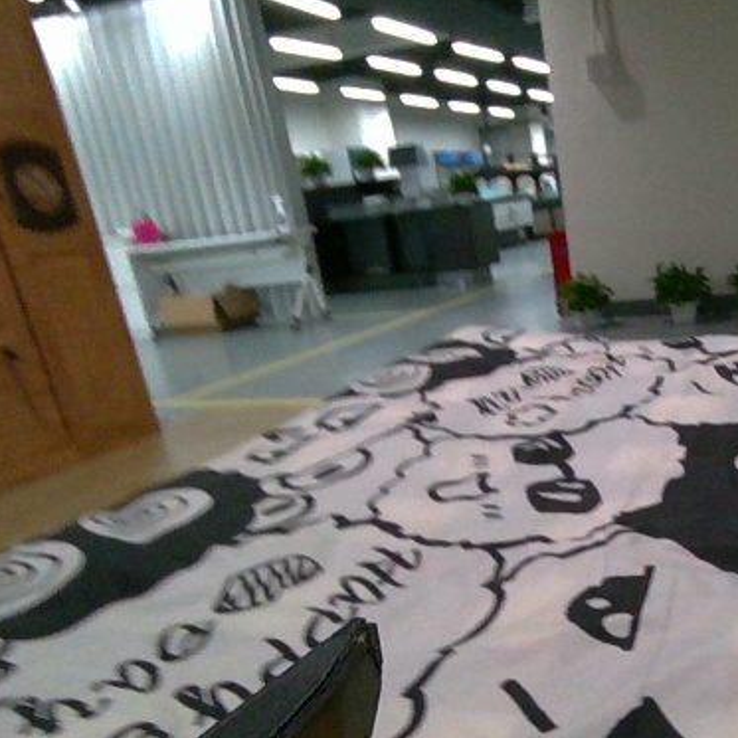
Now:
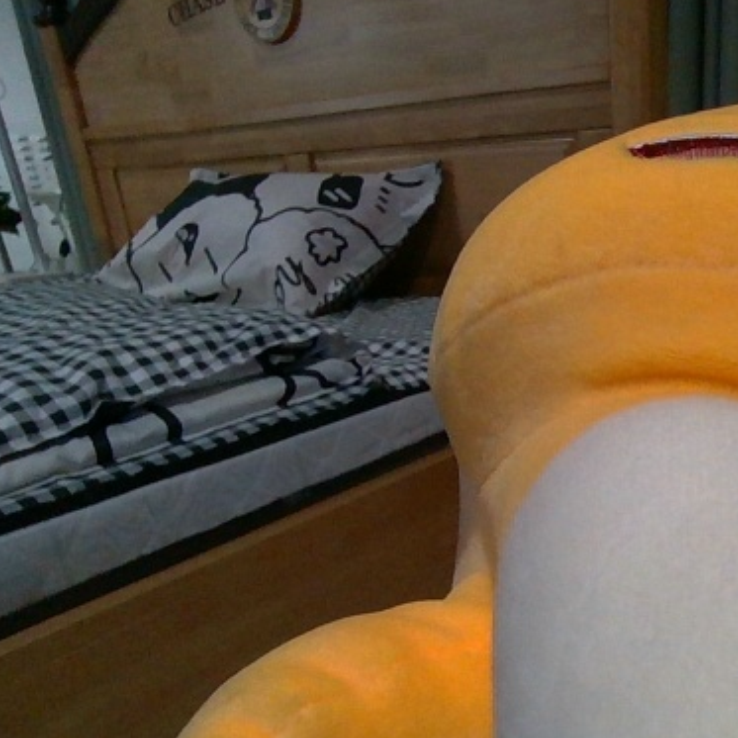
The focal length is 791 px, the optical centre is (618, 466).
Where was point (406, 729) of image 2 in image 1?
moved
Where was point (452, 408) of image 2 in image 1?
moved
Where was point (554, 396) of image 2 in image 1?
moved
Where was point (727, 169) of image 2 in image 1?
moved
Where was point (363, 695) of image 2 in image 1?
moved
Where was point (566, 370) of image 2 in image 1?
moved
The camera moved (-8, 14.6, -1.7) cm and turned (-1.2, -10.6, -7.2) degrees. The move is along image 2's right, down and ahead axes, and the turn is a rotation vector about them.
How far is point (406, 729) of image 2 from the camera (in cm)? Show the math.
In image 1: it moved, so can't triangulate
Estimated depth ~ 8.7 cm
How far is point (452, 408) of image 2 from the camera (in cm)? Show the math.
In image 1: it moved, so can't triangulate
Estimated depth ~ 11.2 cm
